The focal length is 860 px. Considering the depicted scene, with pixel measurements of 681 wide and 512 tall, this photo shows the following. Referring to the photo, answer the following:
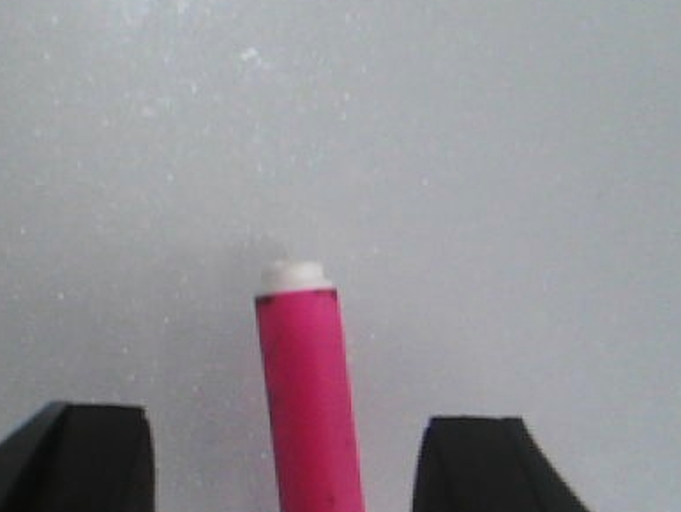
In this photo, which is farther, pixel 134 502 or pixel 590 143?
pixel 590 143

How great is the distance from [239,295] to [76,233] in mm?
34

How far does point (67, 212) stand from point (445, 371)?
0.080 m

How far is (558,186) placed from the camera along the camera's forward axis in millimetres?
175

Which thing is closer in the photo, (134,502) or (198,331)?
(134,502)

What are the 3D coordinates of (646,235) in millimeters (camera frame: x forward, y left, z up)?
(175, -60, 4)

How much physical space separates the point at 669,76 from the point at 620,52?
11 millimetres

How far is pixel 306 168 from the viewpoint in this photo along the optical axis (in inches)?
6.78

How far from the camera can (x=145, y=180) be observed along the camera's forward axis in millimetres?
170

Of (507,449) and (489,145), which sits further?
(489,145)

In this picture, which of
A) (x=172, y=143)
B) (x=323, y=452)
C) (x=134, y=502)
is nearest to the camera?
(x=134, y=502)

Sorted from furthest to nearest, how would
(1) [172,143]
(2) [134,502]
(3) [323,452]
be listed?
(1) [172,143], (3) [323,452], (2) [134,502]

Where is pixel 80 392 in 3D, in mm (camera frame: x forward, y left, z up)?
(165, 50, -26)

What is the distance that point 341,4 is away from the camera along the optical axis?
6.96 inches

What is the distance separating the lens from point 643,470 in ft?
0.557

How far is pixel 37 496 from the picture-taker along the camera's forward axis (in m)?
0.090

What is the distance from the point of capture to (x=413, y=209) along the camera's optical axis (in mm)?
173

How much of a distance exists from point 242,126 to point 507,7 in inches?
2.30

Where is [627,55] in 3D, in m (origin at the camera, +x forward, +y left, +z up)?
(0.179, -0.057, 0.040)

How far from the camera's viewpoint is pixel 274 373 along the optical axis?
0.154 metres

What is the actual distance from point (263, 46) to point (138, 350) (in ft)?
0.215

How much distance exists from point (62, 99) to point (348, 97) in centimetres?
5.7

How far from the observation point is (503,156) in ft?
0.574
